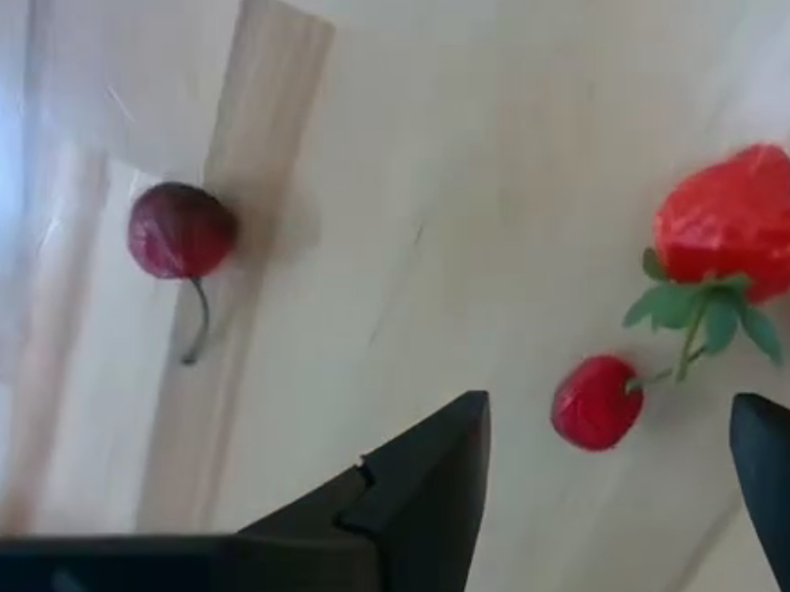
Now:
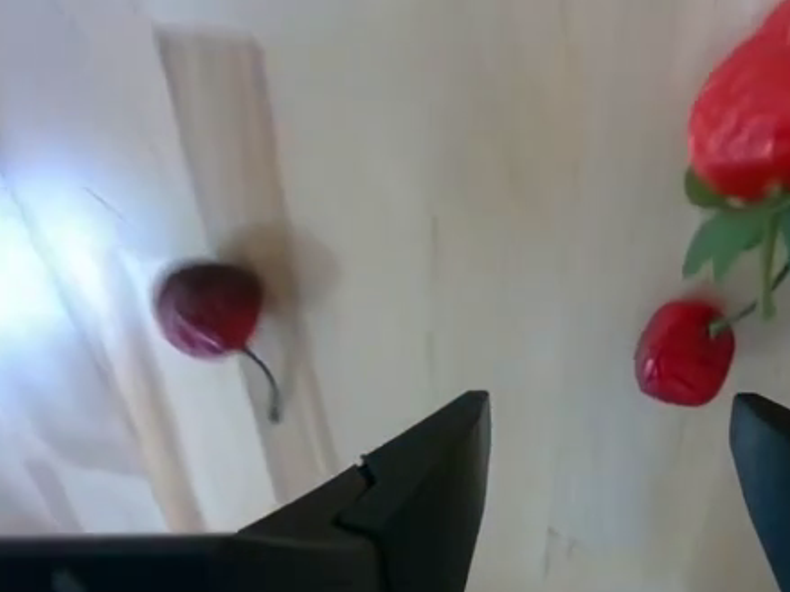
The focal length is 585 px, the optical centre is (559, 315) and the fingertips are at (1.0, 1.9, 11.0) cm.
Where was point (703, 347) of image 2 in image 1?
[617, 398]
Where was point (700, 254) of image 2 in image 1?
[642, 310]
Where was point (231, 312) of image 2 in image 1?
[203, 241]
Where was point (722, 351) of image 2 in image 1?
[631, 407]
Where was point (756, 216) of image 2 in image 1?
[693, 290]
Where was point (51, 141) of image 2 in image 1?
[98, 41]
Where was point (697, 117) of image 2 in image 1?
[668, 205]
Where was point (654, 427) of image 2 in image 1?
[554, 465]
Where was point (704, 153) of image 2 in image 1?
[667, 233]
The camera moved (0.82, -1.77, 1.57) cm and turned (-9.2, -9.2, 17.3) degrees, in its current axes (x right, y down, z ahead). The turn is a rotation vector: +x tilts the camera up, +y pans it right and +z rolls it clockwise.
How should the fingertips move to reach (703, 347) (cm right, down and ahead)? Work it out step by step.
Match in image 1: (617, 398)
Lens distortion: small
With the camera's turn undone = (617, 398) rotated by (9.2, 9.2, -17.3) degrees = (721, 270)
Parallax in y = 270 - 347 = -77 px
Pixels from centre = 270 - 315 = -45 px
Depth = (focal length * move down - pixels from centre * move ahead) / parallax = (585 * (-1.77) - (-45) * 1.57) / (-77) = (-1035.45 - (-70.65)) / (-77) = -964.8 / (-77) = 12.5 cm
Right of the camera = (x - centre x) * depth / focal length = (703 - 559) * 12.5 / 585 = 3.1 cm
Down from the camera = (y - centre y) * depth / focal length = (347 - 315) * 12.5 / 585 = 0.7 cm
From the fingertips = (right, down, depth) - fingertips = (3.1, 0.7, 12.5) - (1.0, 1.9, 11.0) = (2.1, -1.2, 1.5) cm
Between the fingers? no
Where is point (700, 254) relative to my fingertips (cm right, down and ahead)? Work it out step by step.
Match in image 1: (642, 310)
Lens distortion: small
With the camera's turn undone = (642, 310) rotated by (9.2, 9.2, -17.3) degrees = (722, 174)
Parallax in y = 174 - 254 = -80 px
Pixels from centre = 174 - 315 = -141 px
Depth = (focal length * move down - pixels from centre * move ahead) / parallax = (585 * (-1.77) - (-141) * 1.57) / (-80) = (-1035.45 - (-221.37)) / (-80) = -814.08 / (-80) = 10.2 cm
Right of the camera = (x - centre x) * depth / focal length = (700 - 559) * 10.2 / 585 = 2.5 cm
Down from the camera = (y - centre y) * depth / focal length = (254 - 315) * 10.2 / 585 = -1.1 cm
From the fingertips = (right, down, depth) - fingertips = (2.5, -1.1, 10.2) - (1.0, 1.9, 11.0) = (1.5, -3.0, -0.8) cm
Between the fingers? no
